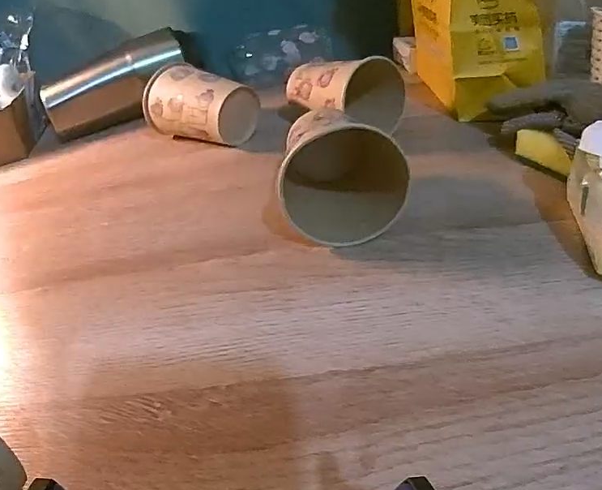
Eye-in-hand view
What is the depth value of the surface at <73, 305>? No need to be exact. 268 mm, roughly.
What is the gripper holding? The gripper doesn't appear to be holding anything.
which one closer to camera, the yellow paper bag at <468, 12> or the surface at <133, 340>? Going with the surface at <133, 340>.
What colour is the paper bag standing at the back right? The paper bag is yellow.
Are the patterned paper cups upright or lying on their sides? The patterned paper cups are lying on their sides.
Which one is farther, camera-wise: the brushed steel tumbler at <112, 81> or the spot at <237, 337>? The brushed steel tumbler is more distant.
